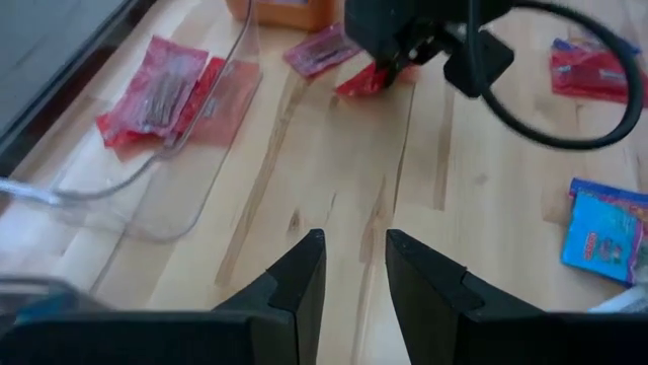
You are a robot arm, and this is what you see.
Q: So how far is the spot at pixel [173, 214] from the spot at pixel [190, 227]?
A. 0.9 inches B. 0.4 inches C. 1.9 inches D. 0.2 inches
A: A
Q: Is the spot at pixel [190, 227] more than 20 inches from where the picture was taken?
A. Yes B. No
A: B
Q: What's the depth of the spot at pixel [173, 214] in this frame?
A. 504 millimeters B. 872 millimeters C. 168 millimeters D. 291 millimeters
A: D
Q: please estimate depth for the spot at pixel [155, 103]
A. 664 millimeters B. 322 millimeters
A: B
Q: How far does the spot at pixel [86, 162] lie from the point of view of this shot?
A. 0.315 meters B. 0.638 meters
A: A
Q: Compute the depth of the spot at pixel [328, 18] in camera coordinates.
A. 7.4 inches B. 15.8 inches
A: B
